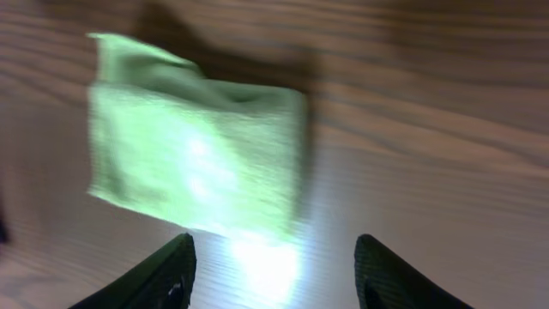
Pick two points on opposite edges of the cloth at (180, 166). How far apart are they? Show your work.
Physical size ≈ 10.6 cm
Opposite edges: (164, 219), (208, 79)
Size in pixels = √((208 - 164)² + (219 - 79)²) = 147 px
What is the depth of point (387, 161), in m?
0.197
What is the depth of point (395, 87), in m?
0.186
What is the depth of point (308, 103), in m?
0.199
